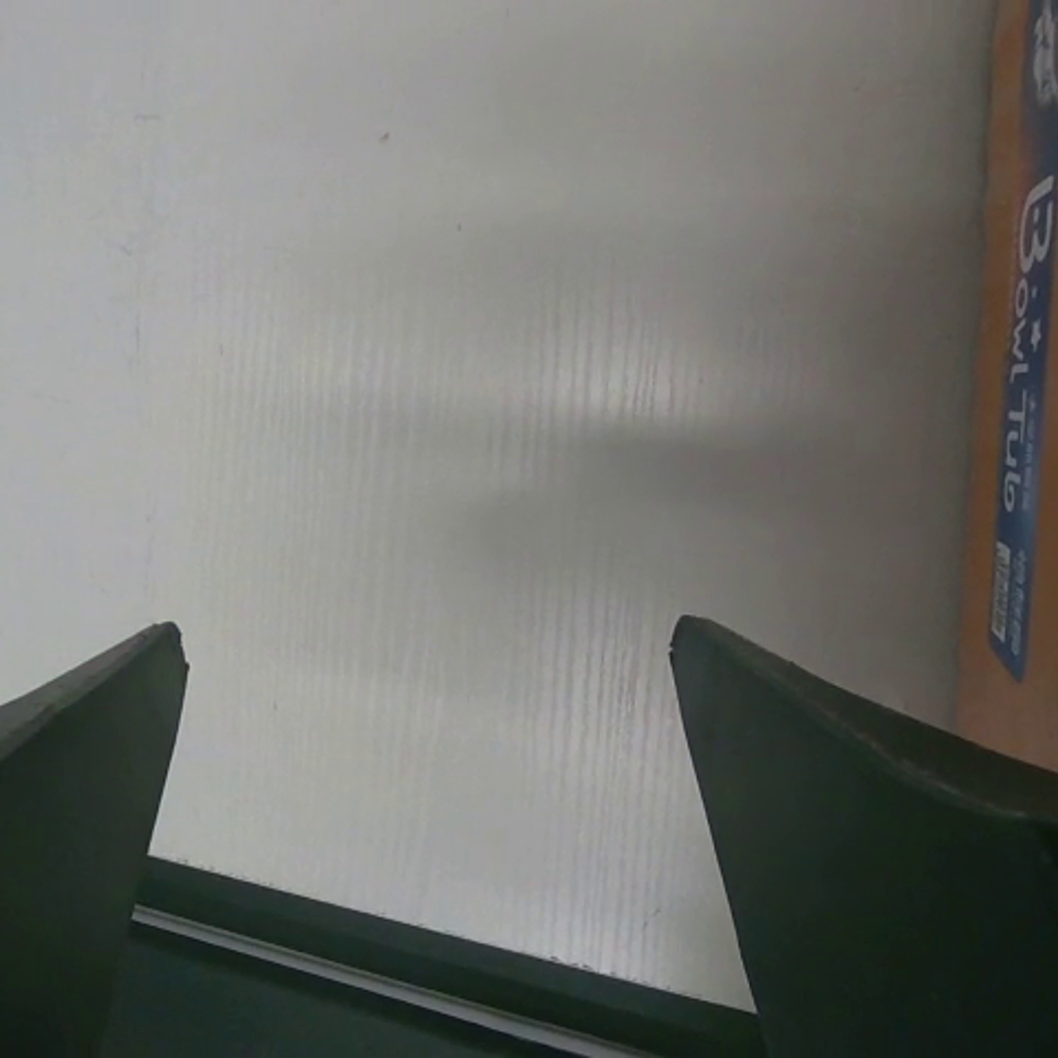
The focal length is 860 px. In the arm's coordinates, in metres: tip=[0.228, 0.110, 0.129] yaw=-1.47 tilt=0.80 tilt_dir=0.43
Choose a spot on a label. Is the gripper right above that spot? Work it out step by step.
Label: pixel (1028, 353)
Spot straight below the gripper: (553, 548)
Offset right in the picture: about 0.098 m
Offset up in the picture: about 0.049 m
Picture right, in the arm's axes = (cos(yaw), sin(yaw)) = (cos(-1.47), sin(-1.47)) = (0.101, -0.995)
Picture up, in the arm's axes = (-sin(yaw), cos(yaw)) = (0.995, 0.101)
Move = offset right * picture right + offset up * picture up = 0.098 * (0.101, -0.995) + 0.049 * (0.995, 0.101) = (0.059, -0.093) m
Target = tip + move = (0.228, 0.110) + (0.059, -0.093) = (0.287, 0.017) m
Length of the move = sqrt(0.059^2 + (-0.093)^2) = 0.110 m
Lined up (within 0.02 m)? 0.110 >= 0.02, so no
